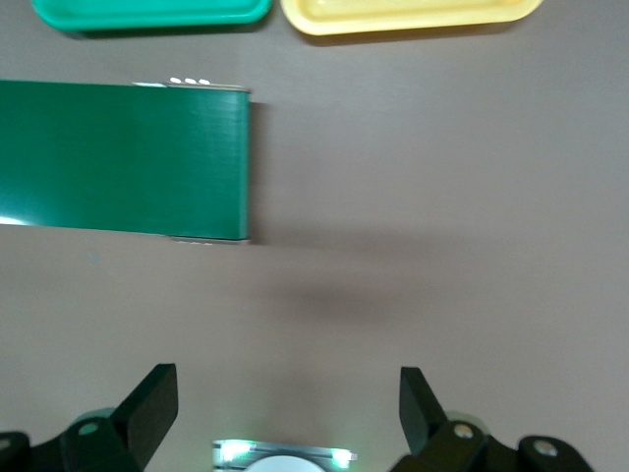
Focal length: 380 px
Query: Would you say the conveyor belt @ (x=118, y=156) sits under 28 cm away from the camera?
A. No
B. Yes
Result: A
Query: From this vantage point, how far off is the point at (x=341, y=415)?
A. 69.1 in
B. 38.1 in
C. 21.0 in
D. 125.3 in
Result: C
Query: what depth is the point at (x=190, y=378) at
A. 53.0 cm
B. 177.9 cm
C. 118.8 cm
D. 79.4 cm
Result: A
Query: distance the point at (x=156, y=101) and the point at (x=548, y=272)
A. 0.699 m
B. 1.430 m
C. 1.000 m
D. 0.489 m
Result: D
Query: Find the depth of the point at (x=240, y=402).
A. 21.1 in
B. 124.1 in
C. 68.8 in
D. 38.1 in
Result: A
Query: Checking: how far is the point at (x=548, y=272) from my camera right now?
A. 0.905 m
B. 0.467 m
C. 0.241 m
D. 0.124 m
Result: B
